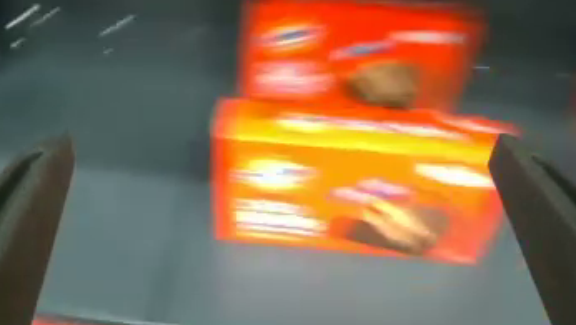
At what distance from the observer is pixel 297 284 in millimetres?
383

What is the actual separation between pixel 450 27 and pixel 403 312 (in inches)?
9.54

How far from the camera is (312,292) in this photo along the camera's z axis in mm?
380

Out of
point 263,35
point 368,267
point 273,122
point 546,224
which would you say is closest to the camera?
point 546,224

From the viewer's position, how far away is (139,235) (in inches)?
15.53

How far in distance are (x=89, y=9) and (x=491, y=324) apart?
0.446m

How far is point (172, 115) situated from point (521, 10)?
0.334 meters

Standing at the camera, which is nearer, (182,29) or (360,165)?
(360,165)

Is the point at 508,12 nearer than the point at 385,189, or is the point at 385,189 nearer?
the point at 385,189

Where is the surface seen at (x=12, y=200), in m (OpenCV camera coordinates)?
(-0.050, 0.007, 0.095)

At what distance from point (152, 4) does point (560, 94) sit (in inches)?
16.45

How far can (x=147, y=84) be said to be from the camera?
529 mm

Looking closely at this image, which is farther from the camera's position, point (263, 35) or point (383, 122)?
point (263, 35)

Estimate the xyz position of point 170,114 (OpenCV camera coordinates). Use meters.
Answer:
(-0.111, -0.045, 0.501)

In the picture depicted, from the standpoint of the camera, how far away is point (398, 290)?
391mm

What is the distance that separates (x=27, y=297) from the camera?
0.093 meters

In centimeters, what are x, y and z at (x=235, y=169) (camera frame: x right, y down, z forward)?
(-3.5, 0.4, 34.9)

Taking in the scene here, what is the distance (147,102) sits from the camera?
0.510m

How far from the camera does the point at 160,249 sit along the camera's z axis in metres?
0.388

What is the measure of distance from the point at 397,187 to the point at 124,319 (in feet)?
0.650

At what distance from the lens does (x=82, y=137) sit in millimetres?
466

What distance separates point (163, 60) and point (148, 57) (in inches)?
0.63

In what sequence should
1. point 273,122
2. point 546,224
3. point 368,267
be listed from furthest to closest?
1. point 368,267
2. point 273,122
3. point 546,224
